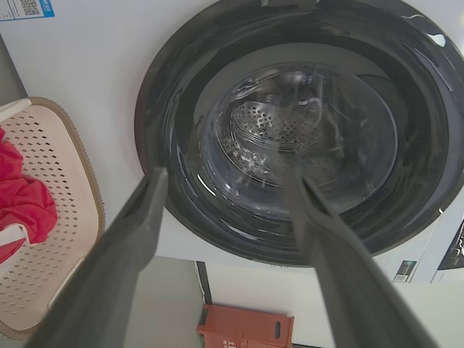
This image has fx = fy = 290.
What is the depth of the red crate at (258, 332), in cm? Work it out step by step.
Real size ≈ 44.5 cm
Opposite edges: (198, 332), (291, 332)
Apparent size = 291 − 198 = 93 px
Distance from the camera = focal length × real size ÷ apparent size = 290 × 44.5 ÷ 93 = 138.8 cm
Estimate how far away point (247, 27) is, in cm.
35.6
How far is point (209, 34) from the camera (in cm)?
37.0
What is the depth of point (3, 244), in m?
0.387
